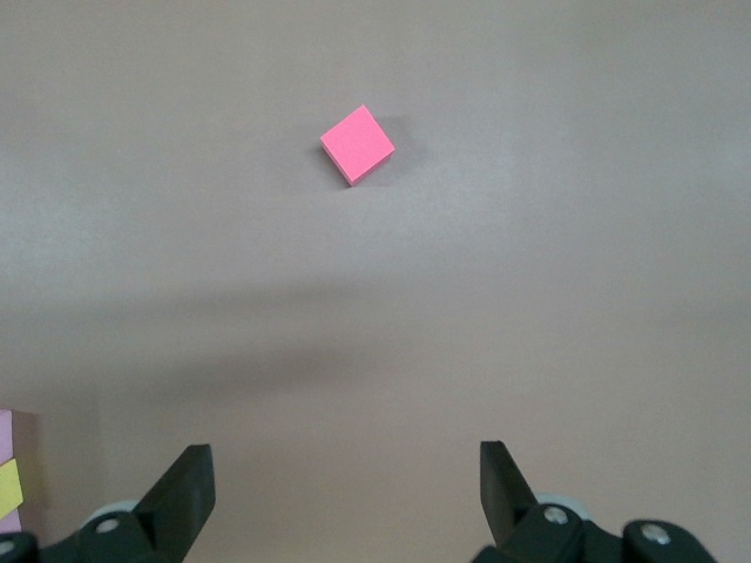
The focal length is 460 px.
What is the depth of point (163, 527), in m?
0.12
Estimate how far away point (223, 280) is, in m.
0.56
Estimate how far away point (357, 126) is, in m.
0.49
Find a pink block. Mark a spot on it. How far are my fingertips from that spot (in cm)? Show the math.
Where the fingertips would meet: at (348, 448), depth ≈ 16.4 cm
Pink block: at (356, 143), depth ≈ 48.9 cm
Forward = object depth - fingertip depth = 48.9 - 16.4 = 32.5 cm
Right of the fingertips ≈ -1.3 cm
Down from the fingertips ≈ -21.0 cm
Total distance = sqrt(forward^2 + right^2 + down^2) = sqrt(32.5^2 + (-1.3)^2 + (-21.0)^2) = 38.7 cm
